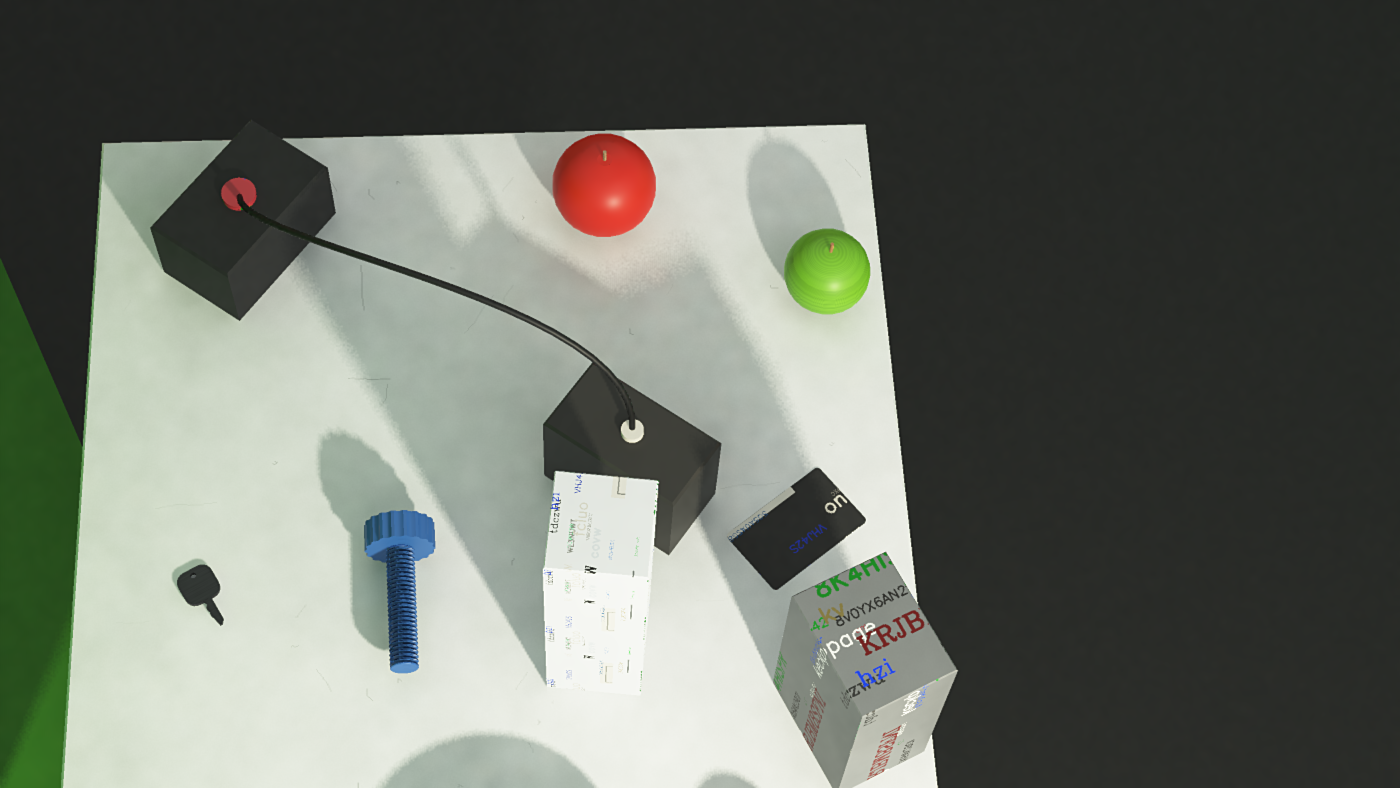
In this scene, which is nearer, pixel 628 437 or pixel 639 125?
pixel 628 437

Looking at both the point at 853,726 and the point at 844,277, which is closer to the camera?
the point at 853,726

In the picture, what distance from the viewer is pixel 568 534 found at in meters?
1.413

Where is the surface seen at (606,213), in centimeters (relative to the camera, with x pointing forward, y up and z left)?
(169.8, 13.0, 6.8)

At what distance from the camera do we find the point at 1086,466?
2.465 m

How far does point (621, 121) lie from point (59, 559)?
0.841 m

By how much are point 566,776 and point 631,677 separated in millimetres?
79

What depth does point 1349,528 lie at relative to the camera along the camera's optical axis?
2447 mm

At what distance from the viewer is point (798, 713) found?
1.565m

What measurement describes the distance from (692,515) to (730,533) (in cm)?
3.3

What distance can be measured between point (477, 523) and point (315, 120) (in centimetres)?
108.7

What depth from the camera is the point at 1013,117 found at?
266.0 cm

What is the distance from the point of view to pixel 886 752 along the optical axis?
5.013 ft

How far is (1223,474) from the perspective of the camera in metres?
2.469

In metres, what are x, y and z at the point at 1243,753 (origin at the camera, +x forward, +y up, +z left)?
(2.330, -0.356, -0.539)

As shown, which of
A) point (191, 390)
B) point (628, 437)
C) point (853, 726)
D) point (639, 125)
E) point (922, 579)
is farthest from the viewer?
point (639, 125)

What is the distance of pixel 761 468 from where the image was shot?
1.669 metres

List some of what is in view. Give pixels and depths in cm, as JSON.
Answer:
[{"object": "box", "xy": [862, 672], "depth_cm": 143.5}, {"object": "bolt", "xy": [400, 553], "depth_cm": 159.3}]
